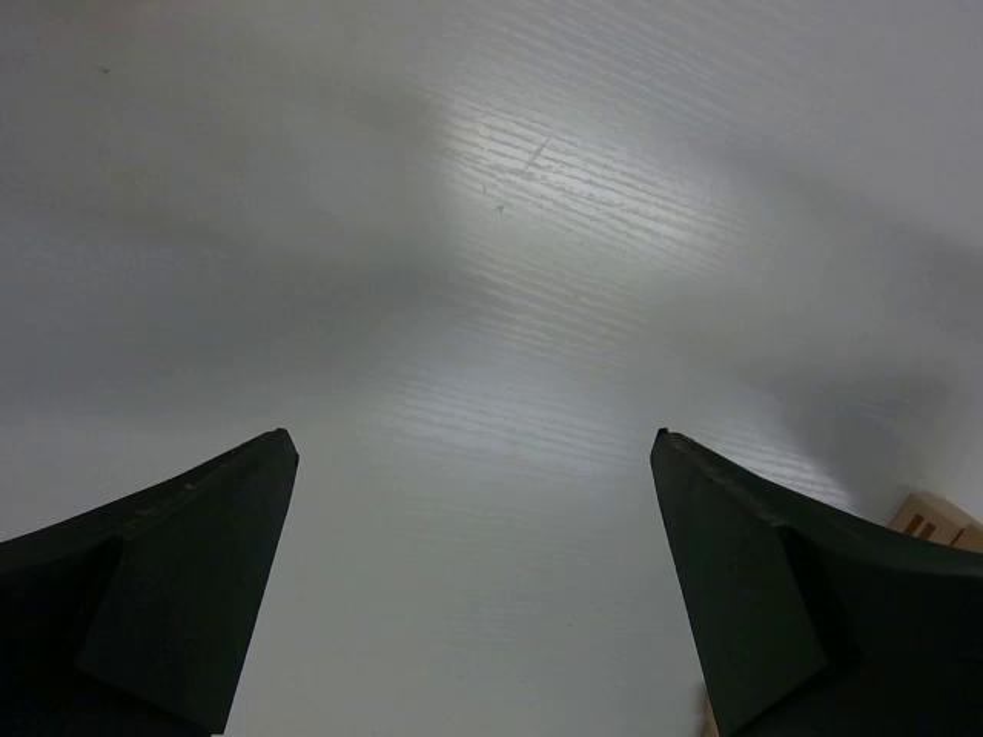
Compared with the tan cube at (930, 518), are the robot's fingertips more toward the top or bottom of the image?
top
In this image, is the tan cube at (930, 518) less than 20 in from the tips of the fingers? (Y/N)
Y
